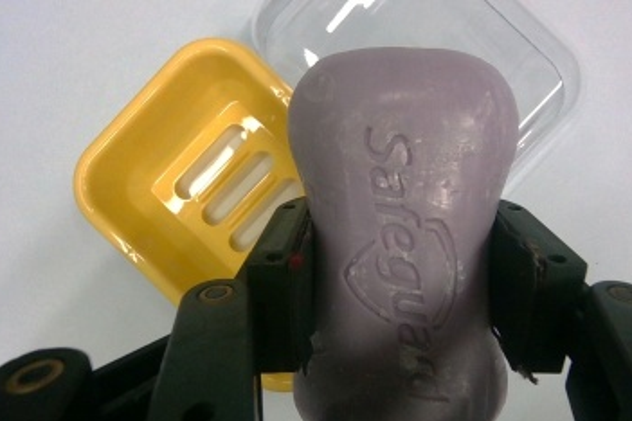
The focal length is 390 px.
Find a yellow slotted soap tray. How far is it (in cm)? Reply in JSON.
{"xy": [186, 179], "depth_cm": 17.7}
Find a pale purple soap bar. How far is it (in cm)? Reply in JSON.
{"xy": [402, 119], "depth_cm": 6.4}
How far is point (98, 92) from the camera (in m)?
0.186
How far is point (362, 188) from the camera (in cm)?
6.6
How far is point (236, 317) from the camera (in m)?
0.062
